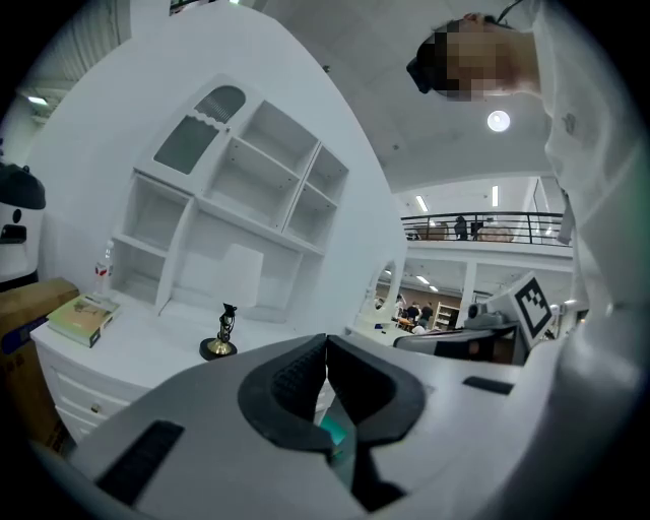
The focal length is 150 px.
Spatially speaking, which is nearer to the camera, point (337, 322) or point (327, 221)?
point (327, 221)

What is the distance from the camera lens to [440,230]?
3.65m

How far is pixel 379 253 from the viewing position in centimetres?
169.0

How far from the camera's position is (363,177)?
142.7 cm

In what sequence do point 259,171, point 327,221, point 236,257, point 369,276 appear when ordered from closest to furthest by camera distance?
1. point 236,257
2. point 259,171
3. point 327,221
4. point 369,276

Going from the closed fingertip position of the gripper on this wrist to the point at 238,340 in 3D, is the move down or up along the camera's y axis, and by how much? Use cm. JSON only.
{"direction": "down", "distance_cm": 29.5}

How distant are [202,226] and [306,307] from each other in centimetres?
73.1

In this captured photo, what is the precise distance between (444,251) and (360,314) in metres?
3.15

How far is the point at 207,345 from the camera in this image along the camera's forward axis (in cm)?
40.8

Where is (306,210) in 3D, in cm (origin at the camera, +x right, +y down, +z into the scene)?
(-12.5, -35.4, 106.5)

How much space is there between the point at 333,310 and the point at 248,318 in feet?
2.34

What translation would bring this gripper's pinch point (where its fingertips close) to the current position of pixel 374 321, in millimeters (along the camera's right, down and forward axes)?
(534, 607, 1433)

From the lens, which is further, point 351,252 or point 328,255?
point 351,252

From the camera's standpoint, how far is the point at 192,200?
1.564 feet

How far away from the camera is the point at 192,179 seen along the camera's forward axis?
1.478 ft

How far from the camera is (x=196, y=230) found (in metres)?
0.67

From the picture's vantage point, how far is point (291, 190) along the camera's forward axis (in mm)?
787

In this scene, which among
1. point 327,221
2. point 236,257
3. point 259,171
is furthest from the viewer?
point 327,221

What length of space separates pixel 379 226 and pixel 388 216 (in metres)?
0.27

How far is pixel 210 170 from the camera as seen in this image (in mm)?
511

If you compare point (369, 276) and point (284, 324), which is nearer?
point (284, 324)

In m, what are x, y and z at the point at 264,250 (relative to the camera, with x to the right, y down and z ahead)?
(-0.367, -0.061, 0.918)

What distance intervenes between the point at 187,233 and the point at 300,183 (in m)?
0.62

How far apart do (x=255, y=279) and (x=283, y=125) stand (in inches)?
36.14

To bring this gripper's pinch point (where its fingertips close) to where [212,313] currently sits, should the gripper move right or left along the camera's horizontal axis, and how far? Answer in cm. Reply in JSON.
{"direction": "left", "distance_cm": 61.0}

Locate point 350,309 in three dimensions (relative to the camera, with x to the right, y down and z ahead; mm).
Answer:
(267, 484, 1458)

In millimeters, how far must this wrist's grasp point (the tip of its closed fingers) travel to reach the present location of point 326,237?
833
